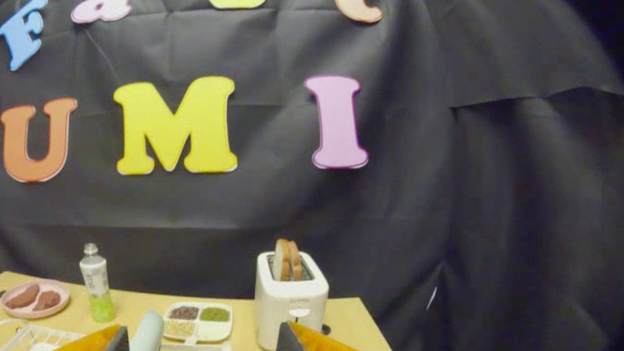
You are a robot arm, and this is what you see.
true distance pixel (91, 21) to pixel (292, 222): 1.00 metres
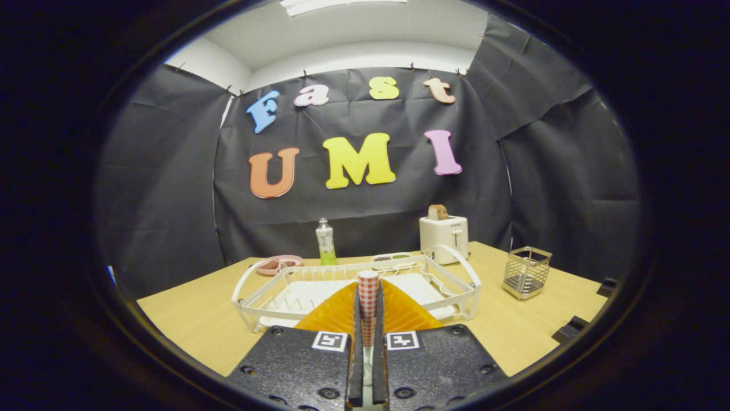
true distance the small square black-and-white marker tag seen at (329, 341) to pixel (335, 81): 1.39 metres
